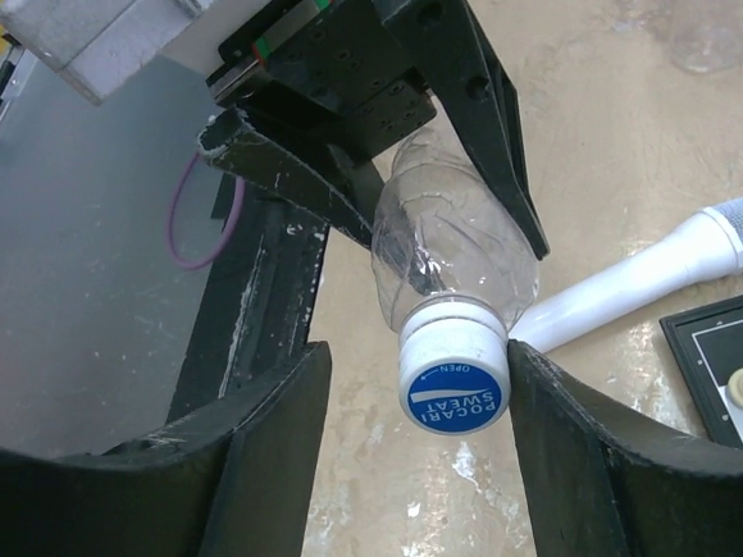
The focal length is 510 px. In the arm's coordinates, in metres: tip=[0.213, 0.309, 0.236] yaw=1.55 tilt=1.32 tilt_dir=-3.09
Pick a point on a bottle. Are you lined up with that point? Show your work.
Bottle: pixel (454, 261)
Going straight down, the gripper lands at: (415, 352)
Offset right in the picture ≈ 0.012 m
Offset up in the picture ≈ 0.026 m
Picture right, in the arm's axes = (cos(yaw), sin(yaw)) = (cos(1.55), sin(1.55)) = (0.021, 1.000)
Picture up, in the arm's axes = (-sin(yaw), cos(yaw)) = (-1.000, 0.021)
Move = offset right · picture right + offset up · picture up = 0.012 · (0.021, 1.000) + 0.026 · (-1.000, 0.021) = (-0.026, 0.013) m
Goal = tip + move = (0.213, 0.309) + (-0.026, 0.013) = (0.187, 0.322) m
Length of the move = √((-0.026)² + 0.013²) = 0.029 m
Lined up (within 0.02 m)? 0.029 ≥ 0.02, so no
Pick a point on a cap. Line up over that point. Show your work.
Cap: pixel (454, 370)
Going straight down, the gripper lands at: (415, 352)
Offset right in the picture ≈ 0.014 m
Offset up in the picture ≈ -0.012 m
Picture right, in the arm's axes = (cos(yaw), sin(yaw)) = (cos(1.55), sin(1.55)) = (0.021, 1.000)
Picture up, in the arm's axes = (-sin(yaw), cos(yaw)) = (-1.000, 0.021)
Move = offset right · picture right + offset up · picture up = 0.014 · (0.021, 1.000) + (-0.012) · (-1.000, 0.021) = (0.012, 0.014) m
Goal = tip + move = (0.213, 0.309) + (0.012, 0.014) = (0.225, 0.323) m
Length of the move = √(0.012² + 0.014²) = 0.018 m
Lined up before the move (within 0.02 m)? 0.018 < 0.02, so yes
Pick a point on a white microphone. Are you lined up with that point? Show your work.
White microphone: pixel (726, 236)
Going straight down, the gripper lands at: (415, 352)
Offset right in the picture ≈ 0.153 m
Offset up in the picture ≈ 0.115 m
Picture right, in the arm's axes = (cos(yaw), sin(yaw)) = (cos(1.55), sin(1.55)) = (0.021, 1.000)
Picture up, in the arm's axes = (-sin(yaw), cos(yaw)) = (-1.000, 0.021)
Move = offset right · picture right + offset up · picture up = 0.153 · (0.021, 1.000) + 0.115 · (-1.000, 0.021) = (-0.112, 0.155) m
Goal = tip + move = (0.213, 0.309) + (-0.112, 0.155) = (0.101, 0.464) m
Length of the move = √((-0.112)² + 0.155²) = 0.191 m
Lined up (within 0.02 m)? 0.191 ≥ 0.02, so no
